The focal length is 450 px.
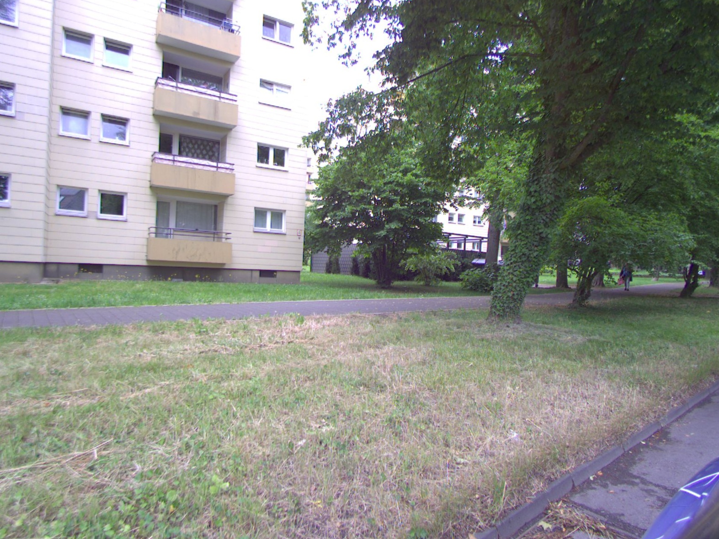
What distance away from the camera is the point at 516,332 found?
811 cm

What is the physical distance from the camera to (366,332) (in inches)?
292

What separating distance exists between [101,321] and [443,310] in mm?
7463

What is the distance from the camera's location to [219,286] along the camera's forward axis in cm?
1529

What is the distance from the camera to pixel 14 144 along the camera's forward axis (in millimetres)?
13025

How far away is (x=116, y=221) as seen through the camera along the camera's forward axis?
15.9 metres

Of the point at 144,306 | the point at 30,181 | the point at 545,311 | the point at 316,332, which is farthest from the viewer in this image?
the point at 30,181

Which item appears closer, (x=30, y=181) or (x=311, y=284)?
(x=30, y=181)

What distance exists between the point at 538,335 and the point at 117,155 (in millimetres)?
15123

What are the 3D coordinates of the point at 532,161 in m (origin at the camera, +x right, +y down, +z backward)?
(3.09, -1.87, -8.35)

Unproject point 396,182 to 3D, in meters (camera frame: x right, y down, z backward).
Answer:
(1.36, -3.12, -17.05)

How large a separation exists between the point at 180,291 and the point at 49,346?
8172 millimetres

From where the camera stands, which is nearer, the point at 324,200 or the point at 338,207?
the point at 324,200

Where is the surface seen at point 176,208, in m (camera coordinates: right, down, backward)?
(-7.46, -2.40, -18.05)

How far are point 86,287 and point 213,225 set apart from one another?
8360 mm

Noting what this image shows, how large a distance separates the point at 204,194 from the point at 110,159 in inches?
138

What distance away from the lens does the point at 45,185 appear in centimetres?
1392

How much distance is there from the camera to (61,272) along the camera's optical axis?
15.1m

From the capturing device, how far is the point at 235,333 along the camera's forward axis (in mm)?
6546

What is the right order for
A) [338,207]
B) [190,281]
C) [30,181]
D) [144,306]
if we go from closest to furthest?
[144,306], [30,181], [190,281], [338,207]

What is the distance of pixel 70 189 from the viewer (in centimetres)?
1525

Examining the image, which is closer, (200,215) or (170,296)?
(170,296)

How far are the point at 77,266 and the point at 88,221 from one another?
5.06ft
